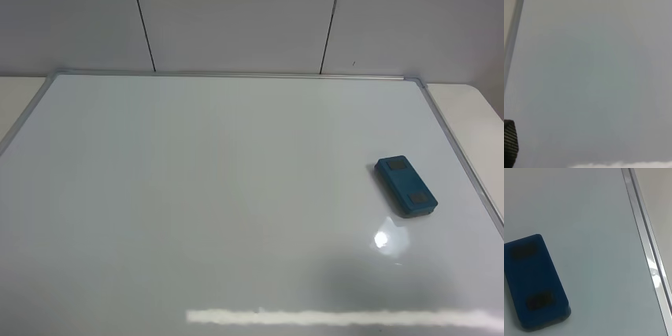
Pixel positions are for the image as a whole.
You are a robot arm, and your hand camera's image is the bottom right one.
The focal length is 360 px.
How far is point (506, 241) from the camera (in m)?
0.47
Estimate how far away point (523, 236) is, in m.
0.48
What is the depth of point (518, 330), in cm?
39.8
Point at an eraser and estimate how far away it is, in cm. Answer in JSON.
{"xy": [532, 282], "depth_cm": 39.8}
